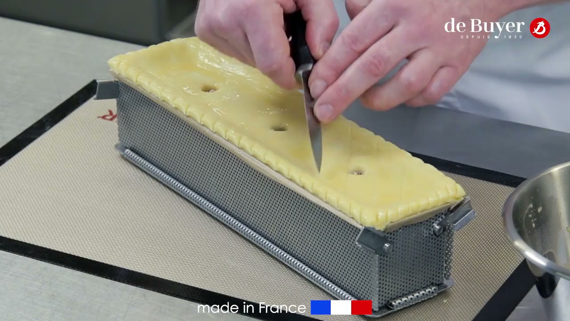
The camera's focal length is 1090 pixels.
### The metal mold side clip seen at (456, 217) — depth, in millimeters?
735 mm

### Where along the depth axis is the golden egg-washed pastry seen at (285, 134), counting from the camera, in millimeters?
794 mm

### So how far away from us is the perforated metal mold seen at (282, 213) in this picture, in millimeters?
776 mm

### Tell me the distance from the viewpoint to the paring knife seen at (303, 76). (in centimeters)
77.7 cm

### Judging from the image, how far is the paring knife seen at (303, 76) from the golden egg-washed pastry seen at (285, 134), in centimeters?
4.6 cm

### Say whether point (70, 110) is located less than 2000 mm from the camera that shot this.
yep

